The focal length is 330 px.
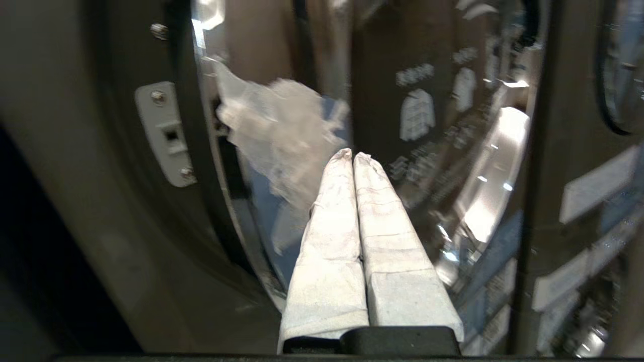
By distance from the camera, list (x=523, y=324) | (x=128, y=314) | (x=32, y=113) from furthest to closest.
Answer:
1. (x=523, y=324)
2. (x=128, y=314)
3. (x=32, y=113)

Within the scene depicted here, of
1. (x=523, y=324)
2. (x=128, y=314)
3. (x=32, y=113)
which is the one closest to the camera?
(x=32, y=113)

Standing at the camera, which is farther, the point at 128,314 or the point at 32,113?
the point at 128,314

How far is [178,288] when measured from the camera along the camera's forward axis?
1.002 ft

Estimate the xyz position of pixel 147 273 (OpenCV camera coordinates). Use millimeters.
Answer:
(-150, 77, 286)

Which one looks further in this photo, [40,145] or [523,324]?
[523,324]

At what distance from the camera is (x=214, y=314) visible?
330mm

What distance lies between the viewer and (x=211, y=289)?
1.027 ft

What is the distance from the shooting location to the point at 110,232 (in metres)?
0.263

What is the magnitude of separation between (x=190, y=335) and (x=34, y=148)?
0.213 metres

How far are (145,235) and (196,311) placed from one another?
0.099 m

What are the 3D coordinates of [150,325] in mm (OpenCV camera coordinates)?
(-157, 131, 305)

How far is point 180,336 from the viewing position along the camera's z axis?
32.3 cm

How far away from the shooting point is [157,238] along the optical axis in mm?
278

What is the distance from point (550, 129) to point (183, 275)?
21.30 inches

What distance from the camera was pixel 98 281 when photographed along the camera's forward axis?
272 mm

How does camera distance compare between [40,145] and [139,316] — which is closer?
[40,145]

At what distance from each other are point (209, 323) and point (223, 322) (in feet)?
0.046

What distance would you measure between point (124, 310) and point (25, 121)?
17.1cm

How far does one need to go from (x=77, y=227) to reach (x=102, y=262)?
36 mm

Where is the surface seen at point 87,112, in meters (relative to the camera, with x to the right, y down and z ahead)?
(-0.159, -0.049, 0.225)

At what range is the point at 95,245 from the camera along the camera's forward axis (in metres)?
0.261

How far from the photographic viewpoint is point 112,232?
10.36 inches
